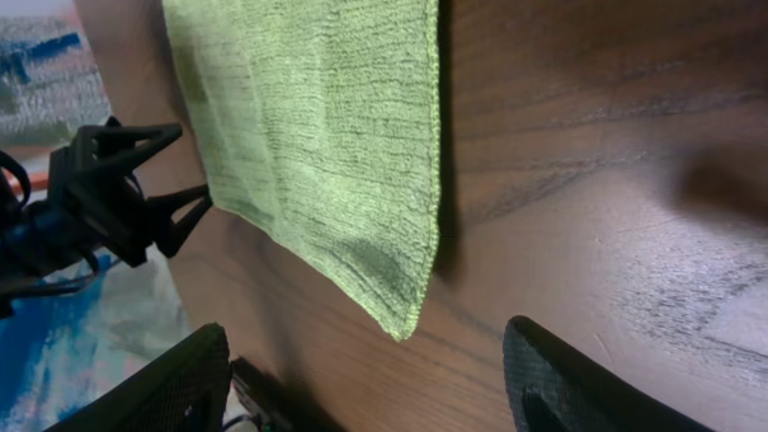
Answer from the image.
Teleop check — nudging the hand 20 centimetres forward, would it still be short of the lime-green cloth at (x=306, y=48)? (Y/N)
N.
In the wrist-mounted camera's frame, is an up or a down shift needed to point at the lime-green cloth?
Up.
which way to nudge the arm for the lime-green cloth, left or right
Left.
